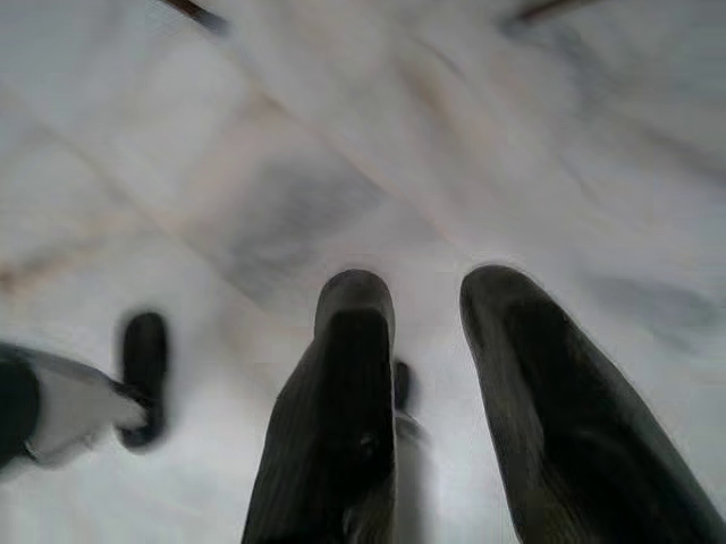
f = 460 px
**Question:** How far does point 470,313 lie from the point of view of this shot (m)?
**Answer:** 0.096 metres

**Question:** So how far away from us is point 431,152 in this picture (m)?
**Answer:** 0.661 metres

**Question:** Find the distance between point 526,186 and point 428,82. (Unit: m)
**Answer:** 0.211 metres

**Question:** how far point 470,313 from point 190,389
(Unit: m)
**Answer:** 0.636 metres

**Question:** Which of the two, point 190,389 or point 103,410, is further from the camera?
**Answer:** Point 190,389

